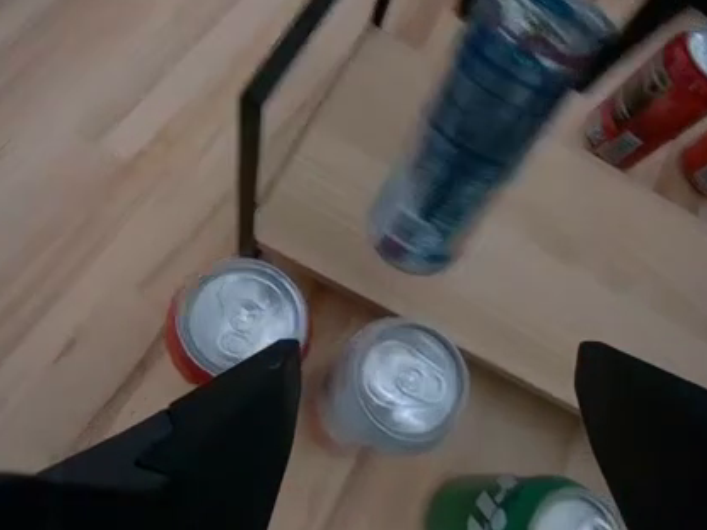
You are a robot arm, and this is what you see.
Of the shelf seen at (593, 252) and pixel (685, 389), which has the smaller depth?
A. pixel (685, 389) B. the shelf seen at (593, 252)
A
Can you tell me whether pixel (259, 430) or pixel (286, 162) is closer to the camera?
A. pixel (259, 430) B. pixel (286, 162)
A
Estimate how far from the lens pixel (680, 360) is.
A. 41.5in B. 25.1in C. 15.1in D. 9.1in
C
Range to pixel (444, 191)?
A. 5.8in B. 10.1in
B
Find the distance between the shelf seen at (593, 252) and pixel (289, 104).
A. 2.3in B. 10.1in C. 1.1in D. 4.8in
B
